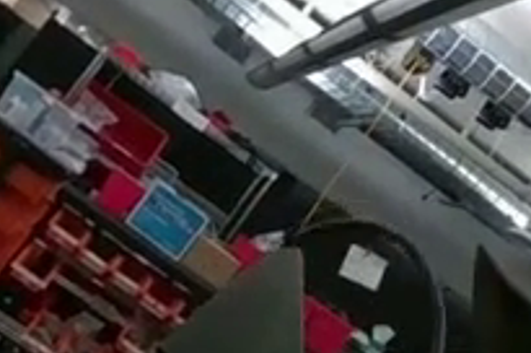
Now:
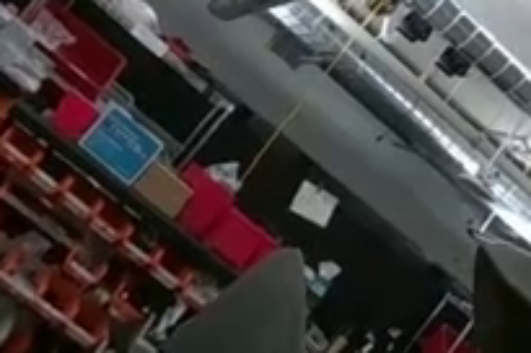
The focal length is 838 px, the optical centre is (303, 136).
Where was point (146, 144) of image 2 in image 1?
[191, 218]
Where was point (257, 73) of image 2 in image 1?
[299, 140]
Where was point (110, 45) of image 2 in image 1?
[152, 122]
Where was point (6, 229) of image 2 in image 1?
[58, 311]
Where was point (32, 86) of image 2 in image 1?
[78, 168]
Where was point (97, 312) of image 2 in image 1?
out of view
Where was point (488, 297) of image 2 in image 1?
on the gripper
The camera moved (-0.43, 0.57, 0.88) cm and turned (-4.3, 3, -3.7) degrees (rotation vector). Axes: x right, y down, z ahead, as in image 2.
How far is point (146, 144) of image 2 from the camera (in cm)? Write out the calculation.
Match in image 1: (191, 218)
Lens distortion: small
Corrected for the turn = (191, 218) rotated by (4.3, -3, 3.7) degrees = (143, 146)
Parallax in x = 143 - 146 = -3 px, too small to triangulate
Depth by eye ≈ 226.1 cm
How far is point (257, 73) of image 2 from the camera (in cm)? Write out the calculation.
Match in image 1: (299, 140)
Lens distortion: small
Corrected for the turn = (299, 140) rotated by (4.3, -3, 3.7) degrees = (257, 75)
Parallax in y = 75 - 73 = 2 px, too small to triangulate
Depth by eye ≈ 542.8 cm
